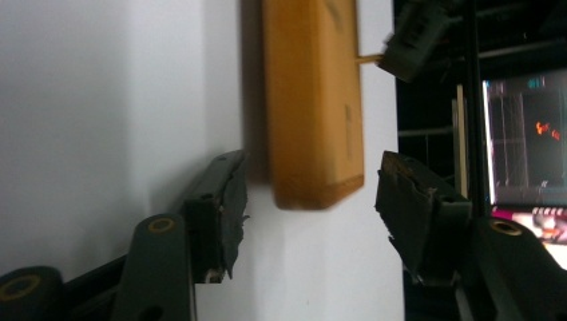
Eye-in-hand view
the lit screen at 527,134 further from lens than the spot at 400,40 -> Yep.
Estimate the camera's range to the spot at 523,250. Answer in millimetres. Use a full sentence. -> The camera is separated from the spot at 523,250 by 56mm.
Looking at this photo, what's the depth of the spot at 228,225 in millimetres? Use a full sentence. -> The spot at 228,225 has a depth from the camera of 68mm.
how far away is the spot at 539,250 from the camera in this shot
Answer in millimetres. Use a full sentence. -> The photo places the spot at 539,250 at a depth of 57mm.
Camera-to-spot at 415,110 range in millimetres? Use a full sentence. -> The spot at 415,110 has a depth from the camera of 1714mm.
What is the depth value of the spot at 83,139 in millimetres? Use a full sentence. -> From the viewpoint of this photo, the spot at 83,139 is 69mm away.
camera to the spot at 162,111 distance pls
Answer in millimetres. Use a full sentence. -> Relative to the camera, the spot at 162,111 sits at a depth of 88mm.
